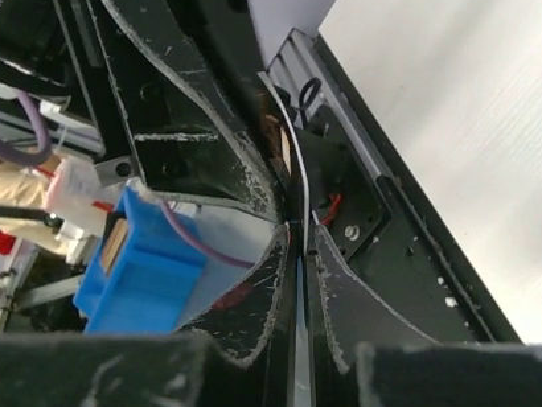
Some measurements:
Point (57, 299) is how far from the camera?
2816 mm
Point (468, 208) is how far from the camera?
359 mm
Point (197, 25) is how far from the camera?
183 mm
Point (526, 258) is how far from the camera?
308 mm
Point (465, 29) is how far from the camera?
415 mm
Point (358, 305) is how far from the camera?
89 mm
